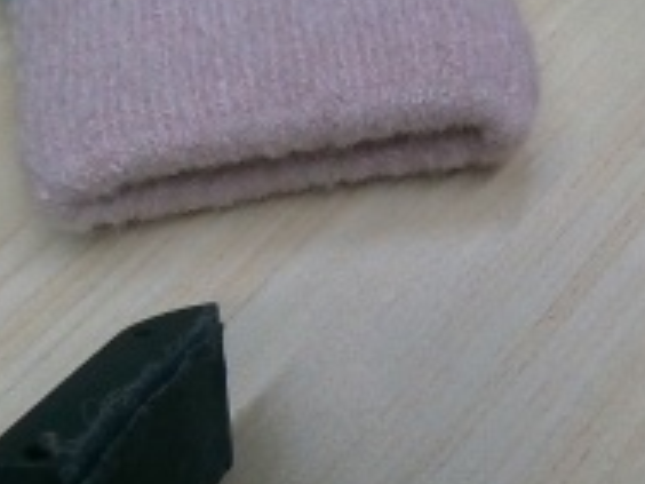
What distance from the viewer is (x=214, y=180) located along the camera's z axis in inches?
4.76

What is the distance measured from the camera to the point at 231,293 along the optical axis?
4.69 inches

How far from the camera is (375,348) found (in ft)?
0.36

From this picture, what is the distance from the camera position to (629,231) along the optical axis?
114 millimetres

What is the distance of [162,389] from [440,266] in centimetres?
5.4

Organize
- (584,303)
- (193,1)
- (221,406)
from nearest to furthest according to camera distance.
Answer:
1. (221,406)
2. (584,303)
3. (193,1)

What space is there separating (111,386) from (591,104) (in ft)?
0.31

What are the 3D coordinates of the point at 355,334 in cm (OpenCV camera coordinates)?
(0.5, 1.4, 11.2)

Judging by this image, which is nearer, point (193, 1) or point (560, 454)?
point (560, 454)

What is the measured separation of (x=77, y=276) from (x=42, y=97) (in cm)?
2.7

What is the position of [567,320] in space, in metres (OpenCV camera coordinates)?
(0.037, 0.012, 0.108)

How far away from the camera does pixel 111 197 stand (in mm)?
119

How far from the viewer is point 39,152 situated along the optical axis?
118mm

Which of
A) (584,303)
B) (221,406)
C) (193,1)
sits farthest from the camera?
(193,1)

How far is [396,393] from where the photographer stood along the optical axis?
10.6 cm

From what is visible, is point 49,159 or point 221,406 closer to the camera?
point 221,406

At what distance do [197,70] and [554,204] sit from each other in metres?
0.06

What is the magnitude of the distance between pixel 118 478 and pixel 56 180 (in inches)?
2.34

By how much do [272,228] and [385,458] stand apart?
0.04 metres

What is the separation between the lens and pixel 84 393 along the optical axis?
7.3 cm

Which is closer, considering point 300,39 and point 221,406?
point 221,406

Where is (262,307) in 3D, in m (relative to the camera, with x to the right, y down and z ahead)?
(-0.009, 0.010, 0.117)

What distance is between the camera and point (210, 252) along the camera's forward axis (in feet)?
0.41
